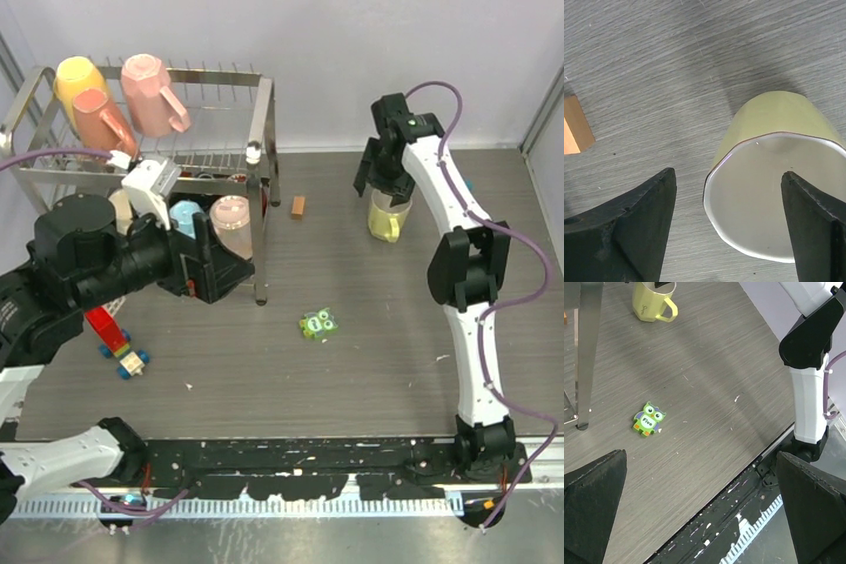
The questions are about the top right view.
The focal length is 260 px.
Operator: How far is it, along the gripper's heading, from the fingertips to the lime cup at 781,114? (in cm) Leave out the unit.
Robot: 1.9
Operator: The gripper must shift which way to line up with the lime cup at 781,114, left or right?
Robot: right
